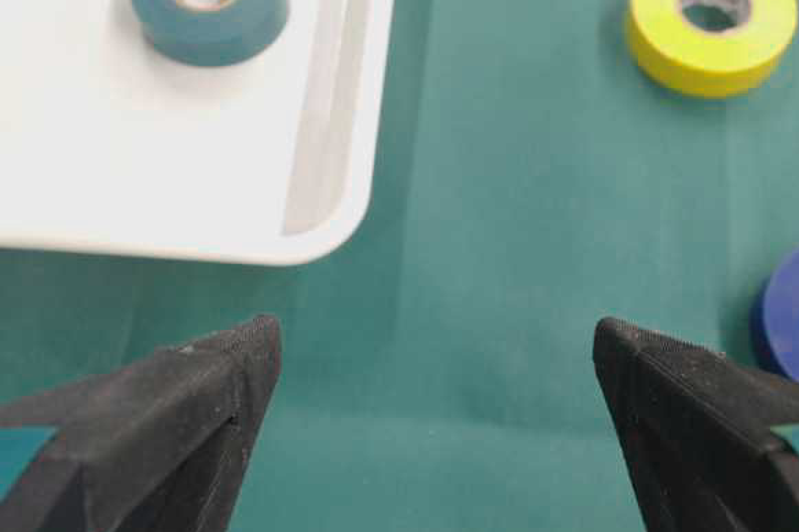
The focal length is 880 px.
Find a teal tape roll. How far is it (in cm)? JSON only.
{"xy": [209, 22], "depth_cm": 38.6}
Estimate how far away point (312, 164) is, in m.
0.380
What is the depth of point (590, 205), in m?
0.375
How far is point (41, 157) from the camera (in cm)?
38.2
